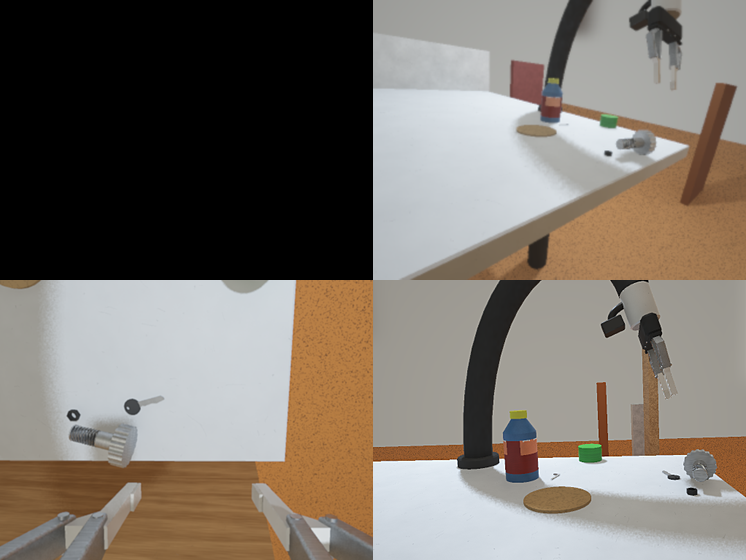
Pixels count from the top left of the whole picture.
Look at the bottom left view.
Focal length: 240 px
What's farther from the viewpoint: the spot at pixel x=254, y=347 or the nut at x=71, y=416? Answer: the nut at x=71, y=416
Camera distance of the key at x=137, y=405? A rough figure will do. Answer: roughly 28 cm
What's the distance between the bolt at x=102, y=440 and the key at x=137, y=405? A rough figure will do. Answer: roughly 5 cm
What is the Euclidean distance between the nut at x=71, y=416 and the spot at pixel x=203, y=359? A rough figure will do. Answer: roughly 17 cm
